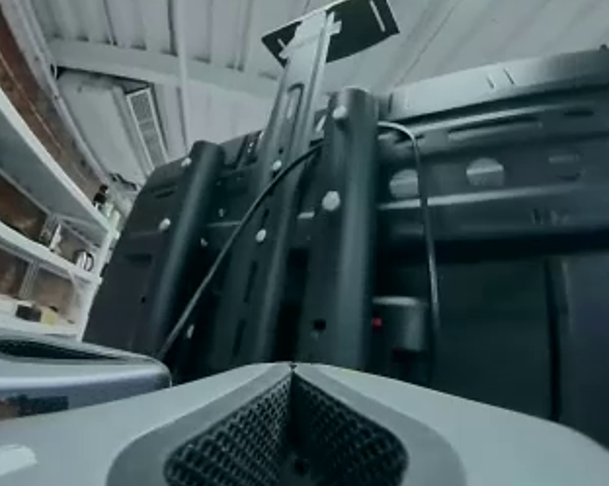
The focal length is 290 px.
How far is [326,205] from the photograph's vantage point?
214mm

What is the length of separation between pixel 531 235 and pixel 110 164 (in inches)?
129.10

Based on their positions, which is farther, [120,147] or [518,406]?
[120,147]

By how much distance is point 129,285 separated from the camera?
57.1cm

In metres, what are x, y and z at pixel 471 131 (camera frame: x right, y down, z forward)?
(0.151, -0.097, 0.234)

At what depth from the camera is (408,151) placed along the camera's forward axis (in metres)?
0.26

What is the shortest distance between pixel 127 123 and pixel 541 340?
8.399 feet

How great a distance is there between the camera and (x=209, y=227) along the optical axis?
364 mm

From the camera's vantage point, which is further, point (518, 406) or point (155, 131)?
point (155, 131)

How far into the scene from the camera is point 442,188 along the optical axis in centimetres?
23.1

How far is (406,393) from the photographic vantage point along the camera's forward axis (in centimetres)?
8.3

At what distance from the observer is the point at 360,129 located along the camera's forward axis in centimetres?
23.9

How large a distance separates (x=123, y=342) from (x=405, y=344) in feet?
1.67

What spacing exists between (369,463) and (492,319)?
0.23 metres

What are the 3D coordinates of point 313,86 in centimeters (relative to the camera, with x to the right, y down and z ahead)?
(1.3, -20.9, 36.3)

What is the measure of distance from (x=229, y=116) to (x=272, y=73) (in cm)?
63.2

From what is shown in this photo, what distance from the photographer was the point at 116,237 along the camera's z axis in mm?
2216

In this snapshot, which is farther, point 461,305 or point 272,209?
point 272,209

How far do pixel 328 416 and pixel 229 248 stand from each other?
0.850ft

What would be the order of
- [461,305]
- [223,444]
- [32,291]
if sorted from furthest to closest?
[32,291] > [461,305] > [223,444]

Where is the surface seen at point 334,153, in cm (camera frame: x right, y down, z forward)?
(2.6, -7.4, 23.7)

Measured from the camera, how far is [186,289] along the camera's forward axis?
32.1 centimetres

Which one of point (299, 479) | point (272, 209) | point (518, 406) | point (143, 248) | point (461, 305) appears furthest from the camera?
point (143, 248)
